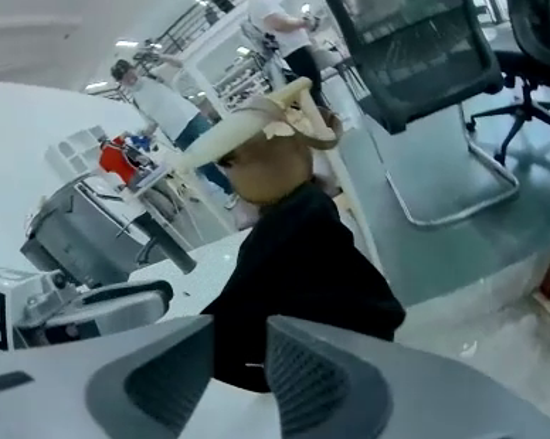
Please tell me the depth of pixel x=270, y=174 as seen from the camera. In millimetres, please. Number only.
567
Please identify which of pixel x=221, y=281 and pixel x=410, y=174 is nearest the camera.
pixel x=221, y=281
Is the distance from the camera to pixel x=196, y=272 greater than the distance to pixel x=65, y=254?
no
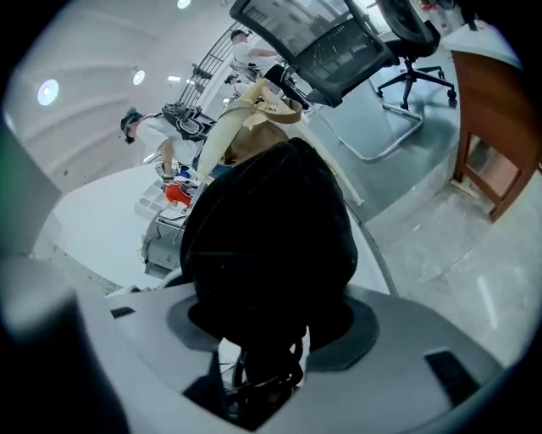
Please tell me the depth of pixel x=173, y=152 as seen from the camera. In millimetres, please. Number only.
726
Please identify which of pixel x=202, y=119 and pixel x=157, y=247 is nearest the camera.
pixel x=202, y=119
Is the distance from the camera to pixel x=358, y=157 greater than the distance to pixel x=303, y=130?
yes
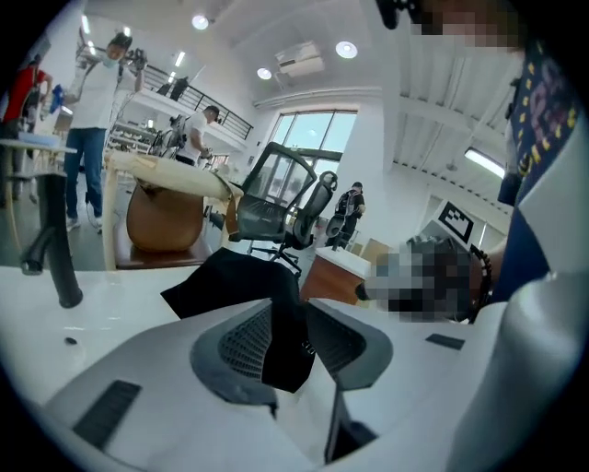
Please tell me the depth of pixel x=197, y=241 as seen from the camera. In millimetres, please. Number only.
518
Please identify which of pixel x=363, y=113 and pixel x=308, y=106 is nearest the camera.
pixel x=363, y=113
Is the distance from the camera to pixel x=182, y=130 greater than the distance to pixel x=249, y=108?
no
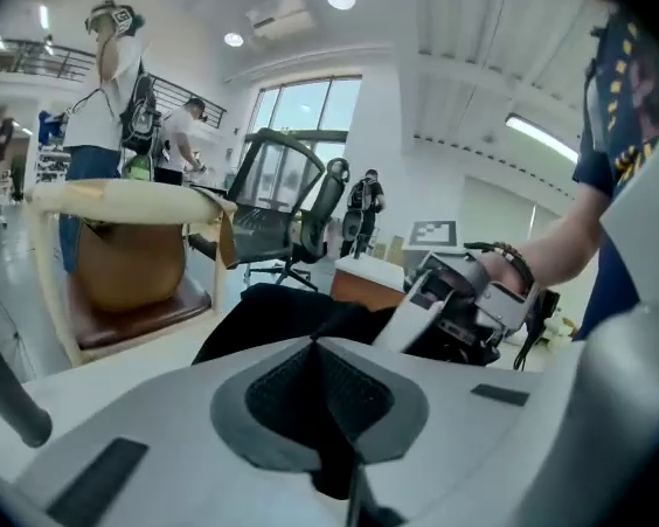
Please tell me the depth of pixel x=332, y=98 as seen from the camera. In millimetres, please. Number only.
3333
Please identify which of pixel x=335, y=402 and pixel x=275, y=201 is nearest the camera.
pixel x=335, y=402
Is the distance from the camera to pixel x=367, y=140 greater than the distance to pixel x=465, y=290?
yes
